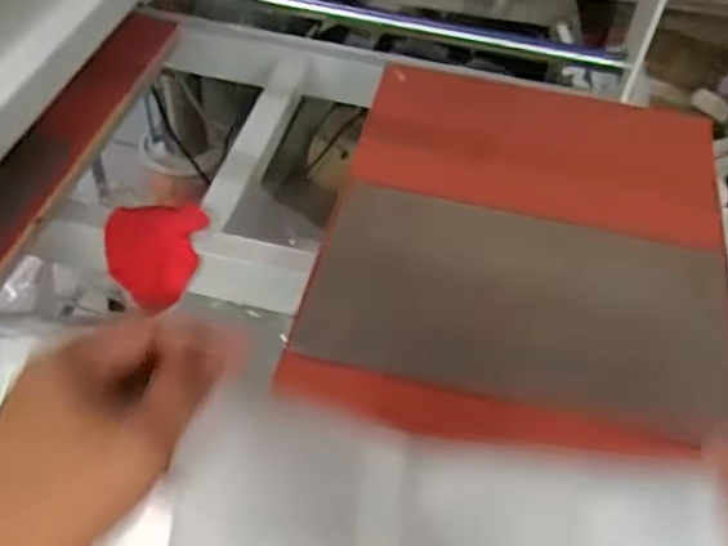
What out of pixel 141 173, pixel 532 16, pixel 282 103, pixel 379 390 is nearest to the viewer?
pixel 379 390

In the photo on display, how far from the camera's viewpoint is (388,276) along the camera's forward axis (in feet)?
2.463

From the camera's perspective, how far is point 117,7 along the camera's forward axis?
0.808 meters

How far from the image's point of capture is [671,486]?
1.105 feet

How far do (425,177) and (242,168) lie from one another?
0.750ft

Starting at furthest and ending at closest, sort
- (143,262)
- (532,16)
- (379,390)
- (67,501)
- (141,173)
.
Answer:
(141,173) > (532,16) > (143,262) > (379,390) > (67,501)

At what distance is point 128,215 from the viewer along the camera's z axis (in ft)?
2.836

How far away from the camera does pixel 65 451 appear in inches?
10.82

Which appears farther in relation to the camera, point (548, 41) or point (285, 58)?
point (548, 41)

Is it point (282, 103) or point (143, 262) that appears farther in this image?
point (282, 103)

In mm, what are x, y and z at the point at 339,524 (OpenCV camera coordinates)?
(-10, 101, 304)

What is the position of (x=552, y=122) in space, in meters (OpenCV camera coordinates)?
(0.226, -0.180, 0.913)

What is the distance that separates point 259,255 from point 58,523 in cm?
62.1

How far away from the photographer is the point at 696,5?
4.089 feet

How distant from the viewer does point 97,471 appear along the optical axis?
0.275m

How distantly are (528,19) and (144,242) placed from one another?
29.39 inches

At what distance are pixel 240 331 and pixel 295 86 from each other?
0.351 metres

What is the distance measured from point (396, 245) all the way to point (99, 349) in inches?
18.64

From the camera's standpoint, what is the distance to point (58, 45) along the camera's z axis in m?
0.728

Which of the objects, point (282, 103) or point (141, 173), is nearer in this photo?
point (282, 103)

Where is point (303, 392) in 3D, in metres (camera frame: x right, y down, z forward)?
(-0.047, 0.093, 0.593)

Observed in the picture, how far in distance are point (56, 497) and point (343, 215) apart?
0.513 meters

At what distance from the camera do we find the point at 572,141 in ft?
2.991
